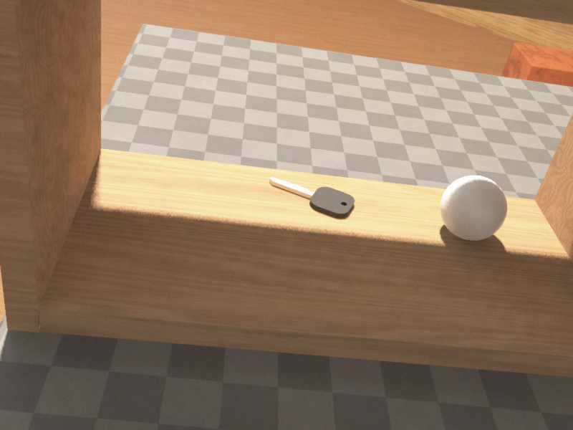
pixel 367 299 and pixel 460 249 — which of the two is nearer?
pixel 367 299

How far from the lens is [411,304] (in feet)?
1.20

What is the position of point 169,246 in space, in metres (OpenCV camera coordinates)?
(-0.066, 0.018, 0.372)

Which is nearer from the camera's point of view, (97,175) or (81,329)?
(81,329)

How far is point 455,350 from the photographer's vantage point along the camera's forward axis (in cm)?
34.5

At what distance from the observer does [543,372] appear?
35.7cm

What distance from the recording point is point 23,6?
0.24 m

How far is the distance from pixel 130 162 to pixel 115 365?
16.2 cm

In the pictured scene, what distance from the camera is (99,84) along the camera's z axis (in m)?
0.41

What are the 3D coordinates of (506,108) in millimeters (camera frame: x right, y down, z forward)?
(215, -104, 652)

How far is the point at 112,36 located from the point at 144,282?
2.51 m

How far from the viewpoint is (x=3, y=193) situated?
280 mm

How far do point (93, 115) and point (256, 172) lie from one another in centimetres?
11.2

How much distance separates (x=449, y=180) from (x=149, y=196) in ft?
0.78

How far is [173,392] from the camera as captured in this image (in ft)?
1.02

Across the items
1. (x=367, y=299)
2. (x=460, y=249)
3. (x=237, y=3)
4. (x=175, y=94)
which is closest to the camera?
(x=367, y=299)

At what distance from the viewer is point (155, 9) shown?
9.777 ft

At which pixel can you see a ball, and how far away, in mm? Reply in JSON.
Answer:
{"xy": [473, 208], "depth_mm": 399}
